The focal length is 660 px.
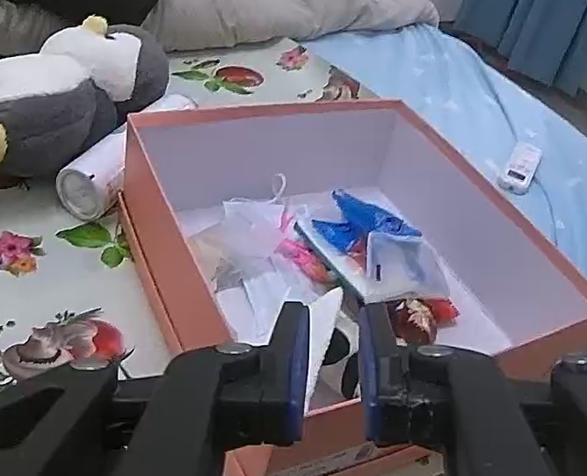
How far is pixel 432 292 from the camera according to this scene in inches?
22.80

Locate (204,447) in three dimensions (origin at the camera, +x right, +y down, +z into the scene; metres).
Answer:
(-0.011, 0.025, 0.076)

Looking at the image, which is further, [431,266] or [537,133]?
[537,133]

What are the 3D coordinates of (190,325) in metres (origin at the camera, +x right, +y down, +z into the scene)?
(-0.075, 0.064, 0.475)

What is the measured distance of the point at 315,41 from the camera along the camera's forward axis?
1.06 metres

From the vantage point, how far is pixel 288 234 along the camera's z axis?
660 mm

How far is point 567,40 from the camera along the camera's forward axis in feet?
7.73

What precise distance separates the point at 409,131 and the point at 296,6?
44.8 cm

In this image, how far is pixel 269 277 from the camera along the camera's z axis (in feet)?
2.00

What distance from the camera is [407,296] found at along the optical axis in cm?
56.3

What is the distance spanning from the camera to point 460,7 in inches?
104.25

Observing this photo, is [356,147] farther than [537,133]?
No

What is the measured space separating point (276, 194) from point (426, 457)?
332 mm

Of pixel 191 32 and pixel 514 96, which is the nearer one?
pixel 191 32

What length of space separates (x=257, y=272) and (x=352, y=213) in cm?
10.5

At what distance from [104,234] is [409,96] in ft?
1.78

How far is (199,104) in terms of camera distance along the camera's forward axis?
0.83m

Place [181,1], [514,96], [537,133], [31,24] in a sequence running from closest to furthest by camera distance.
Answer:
[31,24]
[181,1]
[537,133]
[514,96]

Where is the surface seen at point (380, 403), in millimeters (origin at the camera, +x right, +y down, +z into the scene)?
(13, 26, 99)

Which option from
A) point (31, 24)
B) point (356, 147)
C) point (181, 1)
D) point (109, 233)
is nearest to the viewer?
point (109, 233)

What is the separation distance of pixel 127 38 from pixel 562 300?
543 millimetres

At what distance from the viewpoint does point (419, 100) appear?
976mm

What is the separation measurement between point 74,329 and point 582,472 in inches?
20.01
